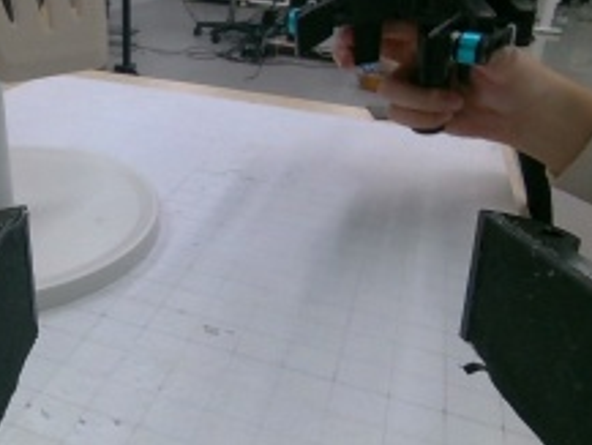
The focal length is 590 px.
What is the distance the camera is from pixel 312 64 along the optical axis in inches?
139.49

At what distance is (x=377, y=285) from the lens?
0.35 m

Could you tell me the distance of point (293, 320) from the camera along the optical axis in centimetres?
31.3

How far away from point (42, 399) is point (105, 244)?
0.374 feet

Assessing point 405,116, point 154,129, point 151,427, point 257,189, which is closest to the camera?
point 151,427

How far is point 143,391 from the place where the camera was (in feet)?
0.83

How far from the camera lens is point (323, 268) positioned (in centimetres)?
36.2

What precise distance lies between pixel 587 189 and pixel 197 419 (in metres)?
0.30

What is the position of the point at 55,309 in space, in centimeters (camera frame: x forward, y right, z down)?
(29.2, -12.4, 4.6)

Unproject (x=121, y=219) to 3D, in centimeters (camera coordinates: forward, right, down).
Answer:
(36.3, -11.0, -0.2)

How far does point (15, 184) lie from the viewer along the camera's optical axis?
38.5 cm

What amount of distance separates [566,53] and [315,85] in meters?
1.80

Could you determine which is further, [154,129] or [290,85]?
[290,85]

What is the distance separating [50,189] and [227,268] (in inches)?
5.55

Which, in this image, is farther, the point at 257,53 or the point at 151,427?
the point at 257,53

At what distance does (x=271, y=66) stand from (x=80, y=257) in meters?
3.21

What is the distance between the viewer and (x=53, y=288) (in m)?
0.29

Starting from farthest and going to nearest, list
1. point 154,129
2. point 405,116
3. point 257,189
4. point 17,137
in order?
point 154,129, point 17,137, point 257,189, point 405,116

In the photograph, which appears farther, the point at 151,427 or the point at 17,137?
the point at 17,137

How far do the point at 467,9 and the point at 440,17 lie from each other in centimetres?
2.7

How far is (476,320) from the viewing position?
0.348ft

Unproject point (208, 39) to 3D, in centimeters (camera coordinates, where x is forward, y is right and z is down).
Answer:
(380.6, -57.2, -119.1)

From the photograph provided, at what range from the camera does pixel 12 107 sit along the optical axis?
552 millimetres
